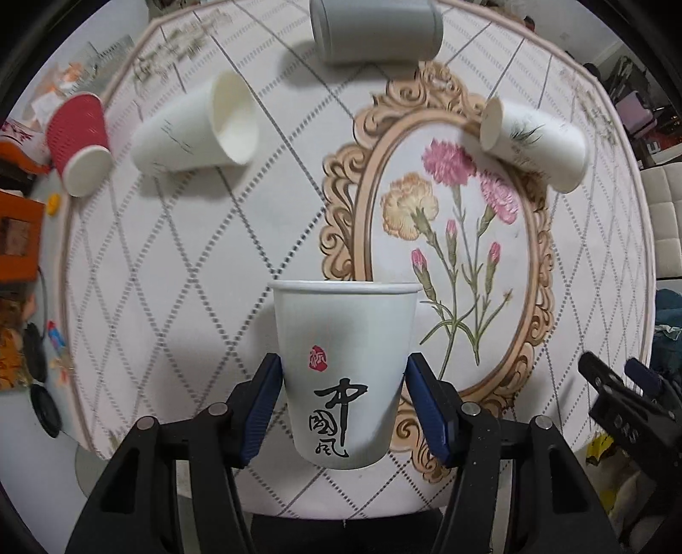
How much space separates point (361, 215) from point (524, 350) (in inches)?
7.15

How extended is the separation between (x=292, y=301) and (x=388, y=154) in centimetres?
15.1

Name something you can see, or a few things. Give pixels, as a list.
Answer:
- red cup [79, 142]
- grey cup [373, 30]

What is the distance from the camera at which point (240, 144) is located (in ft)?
0.54

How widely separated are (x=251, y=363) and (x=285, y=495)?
13.3 cm

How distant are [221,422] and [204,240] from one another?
151 millimetres

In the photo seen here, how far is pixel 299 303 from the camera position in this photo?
0.303 feet

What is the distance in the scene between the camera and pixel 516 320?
0.19m

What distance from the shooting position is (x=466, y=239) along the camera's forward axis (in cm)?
18.3

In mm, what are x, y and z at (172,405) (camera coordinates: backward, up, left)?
(-175, -101, 147)

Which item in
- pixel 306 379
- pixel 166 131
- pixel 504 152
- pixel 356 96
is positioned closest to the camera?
pixel 306 379

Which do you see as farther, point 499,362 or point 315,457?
point 499,362

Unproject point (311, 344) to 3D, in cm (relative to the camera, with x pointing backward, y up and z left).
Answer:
(-9.4, -2.0, 1.1)

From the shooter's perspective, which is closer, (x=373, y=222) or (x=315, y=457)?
(x=315, y=457)

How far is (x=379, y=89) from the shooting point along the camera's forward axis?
181 millimetres

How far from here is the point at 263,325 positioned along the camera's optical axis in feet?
0.59

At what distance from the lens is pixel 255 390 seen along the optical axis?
0.08 metres

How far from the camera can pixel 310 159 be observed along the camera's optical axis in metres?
0.18
